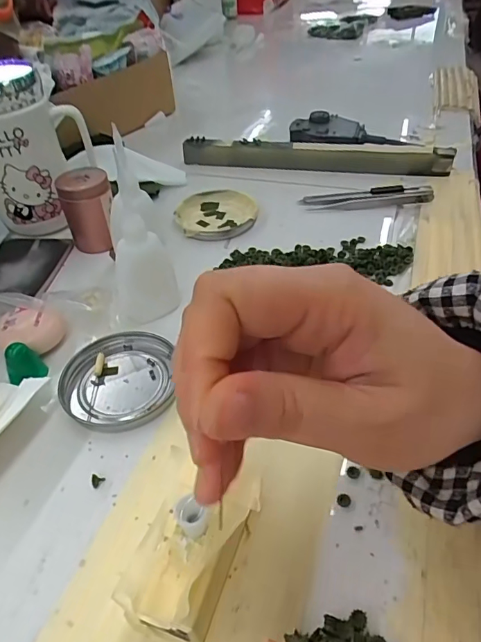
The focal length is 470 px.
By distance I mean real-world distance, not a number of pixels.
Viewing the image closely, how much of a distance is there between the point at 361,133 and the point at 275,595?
487mm

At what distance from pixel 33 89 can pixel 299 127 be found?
0.980 ft

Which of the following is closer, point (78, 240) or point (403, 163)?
point (78, 240)

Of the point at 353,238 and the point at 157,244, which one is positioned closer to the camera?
the point at 157,244

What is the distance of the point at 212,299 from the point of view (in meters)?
0.137

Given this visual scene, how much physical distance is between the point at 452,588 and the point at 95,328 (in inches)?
10.75

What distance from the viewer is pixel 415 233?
1.402 ft

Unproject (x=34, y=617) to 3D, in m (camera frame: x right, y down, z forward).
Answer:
(-0.096, 0.137, 0.218)

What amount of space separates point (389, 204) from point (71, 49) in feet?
1.367

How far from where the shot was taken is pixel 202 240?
433mm

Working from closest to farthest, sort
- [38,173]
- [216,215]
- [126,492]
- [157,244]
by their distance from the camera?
[126,492] < [157,244] < [38,173] < [216,215]

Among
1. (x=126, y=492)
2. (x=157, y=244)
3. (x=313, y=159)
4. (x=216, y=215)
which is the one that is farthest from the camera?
(x=313, y=159)

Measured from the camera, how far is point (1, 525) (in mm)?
250

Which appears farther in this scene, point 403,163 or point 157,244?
point 403,163

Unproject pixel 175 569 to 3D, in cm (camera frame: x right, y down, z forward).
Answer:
(-2.8, 10.6, 20.0)

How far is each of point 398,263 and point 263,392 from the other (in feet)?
0.953

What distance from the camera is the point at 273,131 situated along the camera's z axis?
0.666 metres

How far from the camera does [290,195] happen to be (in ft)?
1.615

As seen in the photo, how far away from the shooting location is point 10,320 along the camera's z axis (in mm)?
355

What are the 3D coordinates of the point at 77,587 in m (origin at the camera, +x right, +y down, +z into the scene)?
(-0.078, 0.128, 0.226)

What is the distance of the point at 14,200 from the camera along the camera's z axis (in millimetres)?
427

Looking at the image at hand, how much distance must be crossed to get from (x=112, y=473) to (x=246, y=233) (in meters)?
0.257

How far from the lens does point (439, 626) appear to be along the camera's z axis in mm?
207
